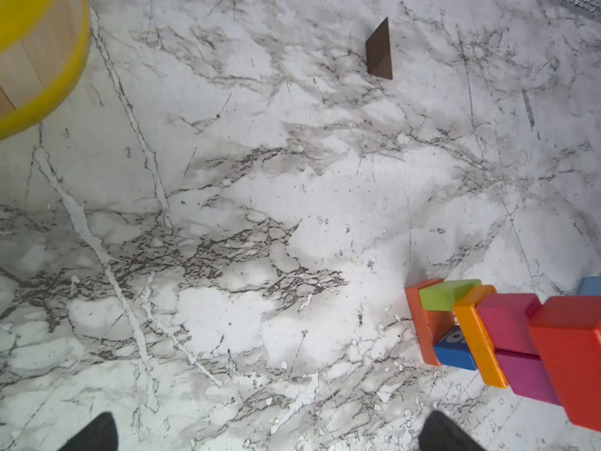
1. If a laser dot intended for the dark brown block near (379, 41) fell on the blue number block near (600, 286), would the dot be off to the right or left of where it should be?
right
2. Sliding the camera sideways to centre the blue number block near (600, 286), which way should it move, right or left?
right
3. If someone wants the gripper to back off from the dark brown block near (379, 41), which way, right or left, should they move it in the camera's view?
left
